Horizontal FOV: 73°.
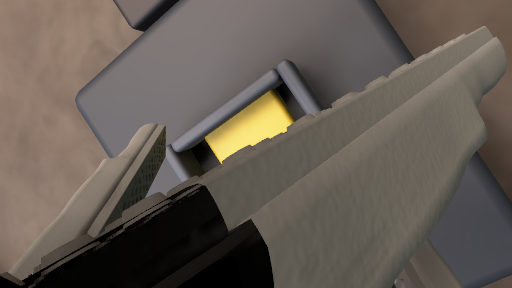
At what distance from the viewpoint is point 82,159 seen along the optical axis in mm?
285

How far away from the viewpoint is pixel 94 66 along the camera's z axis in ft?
0.883

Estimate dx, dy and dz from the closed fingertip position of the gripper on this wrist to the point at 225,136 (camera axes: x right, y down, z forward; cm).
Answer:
(-1.5, -0.7, 3.6)

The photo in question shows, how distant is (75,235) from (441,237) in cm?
18.2

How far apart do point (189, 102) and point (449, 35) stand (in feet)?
0.525

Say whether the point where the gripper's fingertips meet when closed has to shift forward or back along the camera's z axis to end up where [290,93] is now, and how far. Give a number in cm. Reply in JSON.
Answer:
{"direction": "forward", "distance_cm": 3.2}

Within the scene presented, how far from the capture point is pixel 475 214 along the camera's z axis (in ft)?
0.604

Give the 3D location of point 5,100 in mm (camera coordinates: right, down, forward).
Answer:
(-215, -37, 298)

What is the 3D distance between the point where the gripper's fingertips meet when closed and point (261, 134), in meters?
0.032

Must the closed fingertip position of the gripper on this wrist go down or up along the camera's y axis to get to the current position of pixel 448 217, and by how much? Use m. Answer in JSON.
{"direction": "down", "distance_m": 0.037}

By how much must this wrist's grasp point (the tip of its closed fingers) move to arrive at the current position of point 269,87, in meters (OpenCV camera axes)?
(0.010, -0.032, 0.015)

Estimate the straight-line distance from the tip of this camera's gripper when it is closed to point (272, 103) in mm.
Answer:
38

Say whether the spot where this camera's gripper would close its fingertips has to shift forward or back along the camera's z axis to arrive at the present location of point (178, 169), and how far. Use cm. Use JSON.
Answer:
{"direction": "forward", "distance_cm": 3.4}

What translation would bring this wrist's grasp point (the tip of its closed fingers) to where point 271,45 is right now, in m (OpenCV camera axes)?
(0.012, -0.059, 0.031)

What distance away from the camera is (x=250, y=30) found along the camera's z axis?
0.202 metres

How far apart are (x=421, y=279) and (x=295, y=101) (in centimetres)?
12.8

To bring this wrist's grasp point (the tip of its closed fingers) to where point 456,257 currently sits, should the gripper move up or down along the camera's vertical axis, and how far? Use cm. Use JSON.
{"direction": "down", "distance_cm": 6.0}

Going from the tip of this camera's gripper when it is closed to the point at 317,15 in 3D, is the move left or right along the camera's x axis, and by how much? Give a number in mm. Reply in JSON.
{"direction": "right", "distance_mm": 37}

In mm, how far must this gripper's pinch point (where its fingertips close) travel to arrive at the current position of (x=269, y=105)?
37

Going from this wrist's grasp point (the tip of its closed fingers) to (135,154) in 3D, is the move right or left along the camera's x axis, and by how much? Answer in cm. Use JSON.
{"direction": "left", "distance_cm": 4.3}
